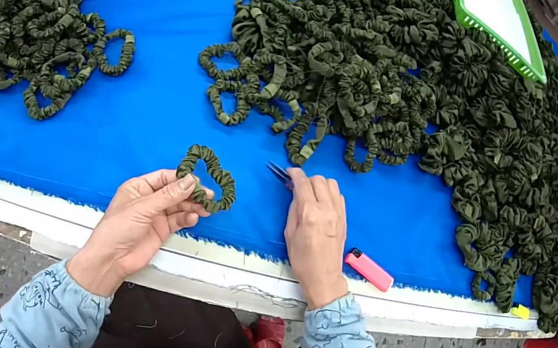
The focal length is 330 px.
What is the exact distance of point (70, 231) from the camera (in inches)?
12.12

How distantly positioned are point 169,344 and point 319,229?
30.3 cm

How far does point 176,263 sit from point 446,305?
42.7 cm

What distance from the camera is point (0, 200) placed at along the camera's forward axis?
288 mm

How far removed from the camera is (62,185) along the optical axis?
323 millimetres

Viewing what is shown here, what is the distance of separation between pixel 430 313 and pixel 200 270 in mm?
360

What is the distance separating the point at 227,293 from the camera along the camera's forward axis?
351mm

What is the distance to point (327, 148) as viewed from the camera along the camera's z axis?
46.4 cm

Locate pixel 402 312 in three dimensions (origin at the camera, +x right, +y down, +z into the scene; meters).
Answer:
(0.188, 0.189, 0.429)

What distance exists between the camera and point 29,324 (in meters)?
0.227

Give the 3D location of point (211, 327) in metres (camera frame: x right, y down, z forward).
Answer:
(-0.109, 0.274, 0.544)

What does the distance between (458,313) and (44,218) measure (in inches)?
24.65

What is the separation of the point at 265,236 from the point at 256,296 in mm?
72

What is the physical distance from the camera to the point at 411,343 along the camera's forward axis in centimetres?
134.5

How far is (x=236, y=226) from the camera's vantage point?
382 millimetres

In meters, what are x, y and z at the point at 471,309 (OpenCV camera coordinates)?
(0.363, 0.223, 0.487)

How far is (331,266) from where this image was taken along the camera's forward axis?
0.351 meters
